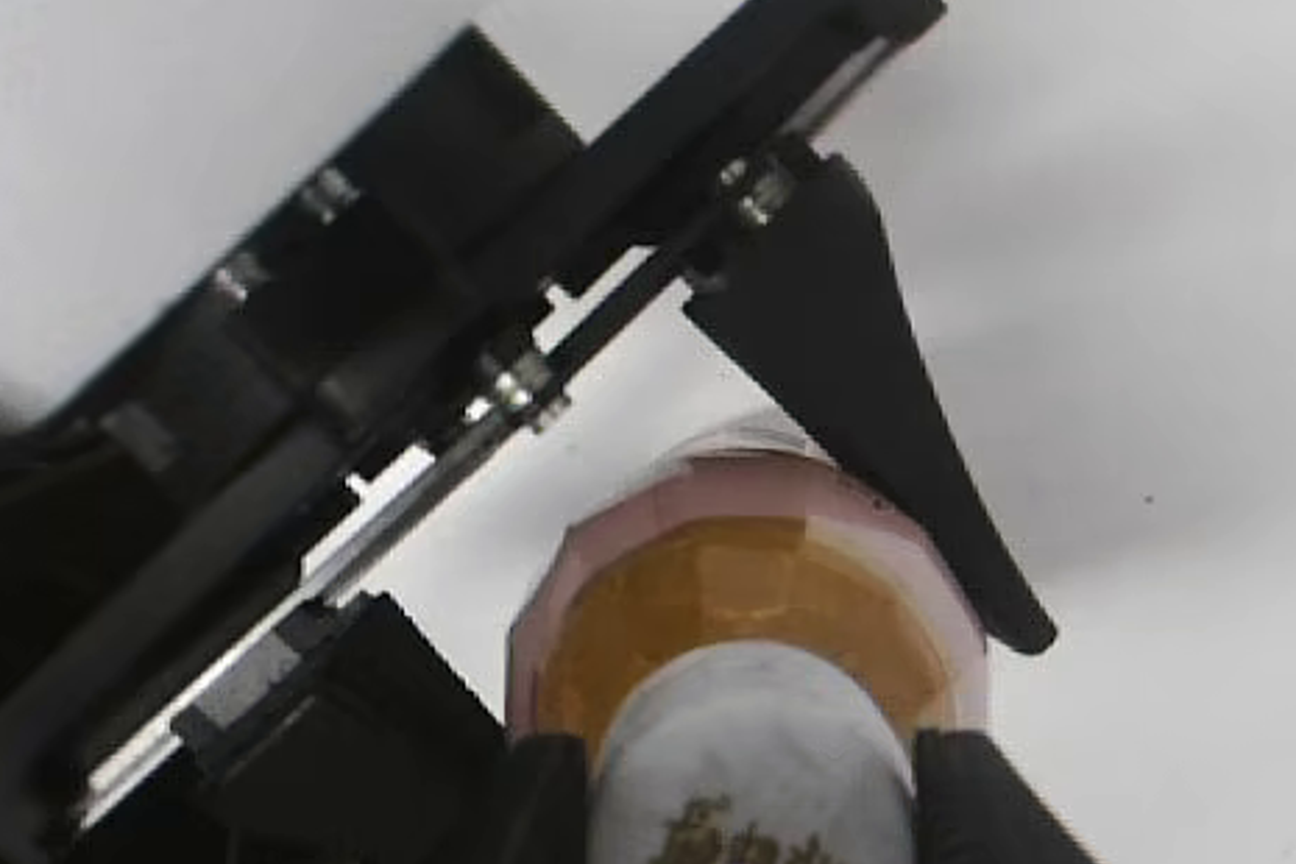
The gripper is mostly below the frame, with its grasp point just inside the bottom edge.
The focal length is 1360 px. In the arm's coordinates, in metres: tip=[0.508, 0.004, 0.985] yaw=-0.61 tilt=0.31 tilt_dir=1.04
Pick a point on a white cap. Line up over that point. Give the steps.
White cap: at (753, 829)
Spot straight below the gripper: (754, 839)
Error right in the image ~ -0.001 m
Error up in the image ~ 0.003 m
Image right, in the arm's axes = (cos(yaw), sin(yaw)) = (cos(-0.61), sin(-0.61)) = (0.820, -0.573)
Image up, in the arm's axes = (-sin(yaw), cos(yaw)) = (0.573, 0.820)
Move = error right * image right + error up * image up = -0.001 * (0.820, -0.573) + 0.003 * (0.573, 0.820) = (0.001, 0.003) m
Goal = tip + move = (0.508, 0.004) + (0.001, 0.003) = (0.509, 0.007) m
Length of the move = sqrt(0.001**2 + 0.003**2) = 0.003 m
Lined up before moving (within 0.02 m)? 0.003 < 0.02, so yes
